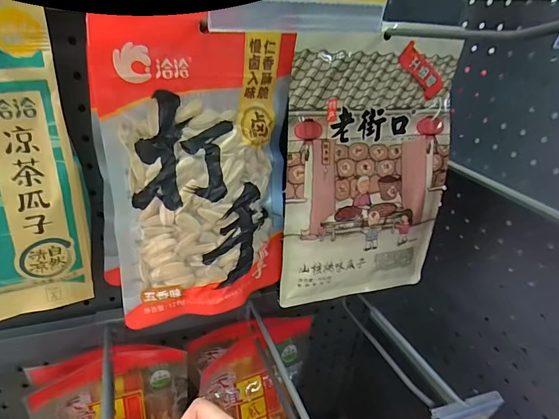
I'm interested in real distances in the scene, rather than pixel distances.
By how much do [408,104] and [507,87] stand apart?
0.17m

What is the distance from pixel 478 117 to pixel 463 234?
0.15 metres

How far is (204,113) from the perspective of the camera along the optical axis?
0.28 metres

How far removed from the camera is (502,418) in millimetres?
497

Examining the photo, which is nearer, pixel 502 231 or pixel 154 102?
pixel 154 102

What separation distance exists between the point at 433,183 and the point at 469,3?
0.842 feet

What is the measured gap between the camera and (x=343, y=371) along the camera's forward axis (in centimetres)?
62.6

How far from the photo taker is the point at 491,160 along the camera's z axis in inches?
18.63

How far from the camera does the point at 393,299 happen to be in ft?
2.10

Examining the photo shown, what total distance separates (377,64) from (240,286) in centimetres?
22.0

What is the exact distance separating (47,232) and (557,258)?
47.9 centimetres

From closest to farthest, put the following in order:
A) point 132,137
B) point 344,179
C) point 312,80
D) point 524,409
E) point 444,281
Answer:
point 132,137
point 312,80
point 344,179
point 524,409
point 444,281

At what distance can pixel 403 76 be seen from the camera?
0.35m

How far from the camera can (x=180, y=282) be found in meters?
0.29

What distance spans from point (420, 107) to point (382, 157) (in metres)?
0.06

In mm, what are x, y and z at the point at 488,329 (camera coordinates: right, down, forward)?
(257, 149, 502)

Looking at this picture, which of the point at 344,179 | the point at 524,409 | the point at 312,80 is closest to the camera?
the point at 312,80

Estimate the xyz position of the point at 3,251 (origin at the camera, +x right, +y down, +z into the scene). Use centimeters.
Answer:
(-19.5, 3.0, 25.6)

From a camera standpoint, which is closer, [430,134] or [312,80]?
[312,80]

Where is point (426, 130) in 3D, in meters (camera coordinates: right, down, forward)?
(0.135, -0.074, 0.372)

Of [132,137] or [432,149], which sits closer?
[132,137]

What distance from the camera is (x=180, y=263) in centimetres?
28.9

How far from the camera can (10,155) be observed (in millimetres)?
243
